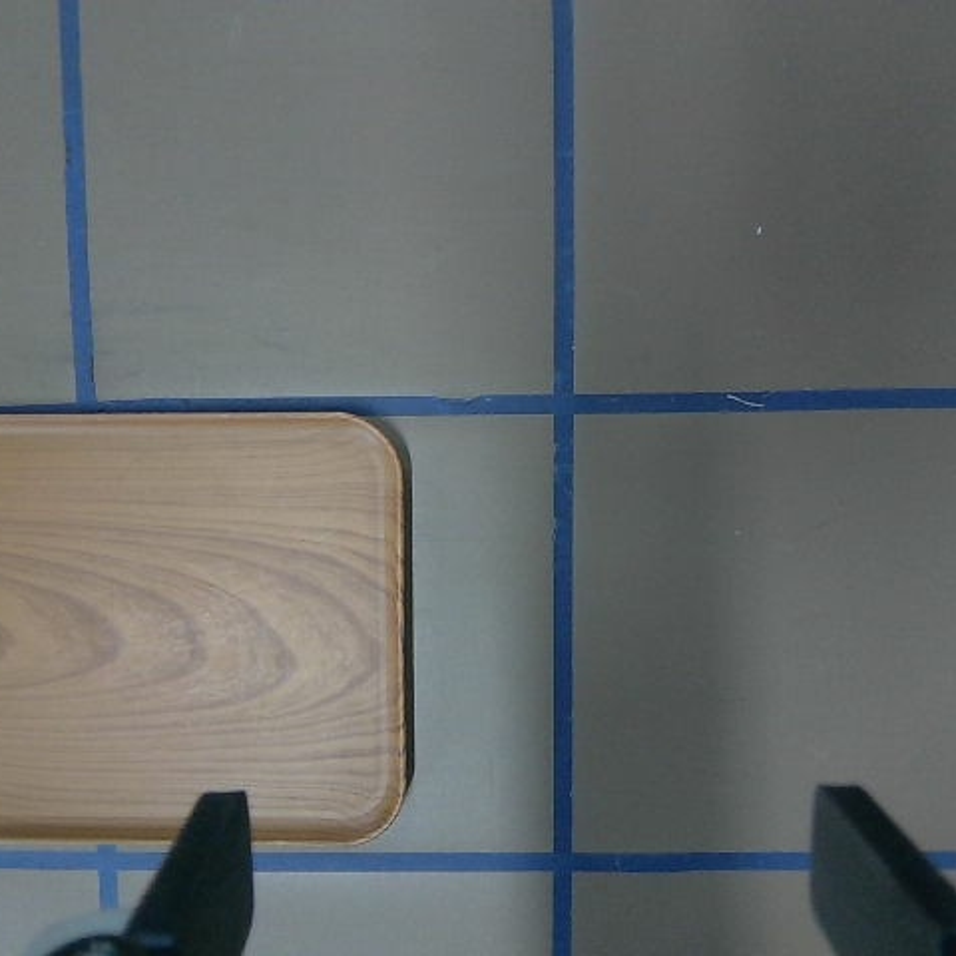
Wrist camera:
Relative to the jaws, the side-to-side position of the tray at (86, 622) is 206 mm left.
Measured along the approach axis, the fingertips are short of the tray at (86, 622) by 317 mm.
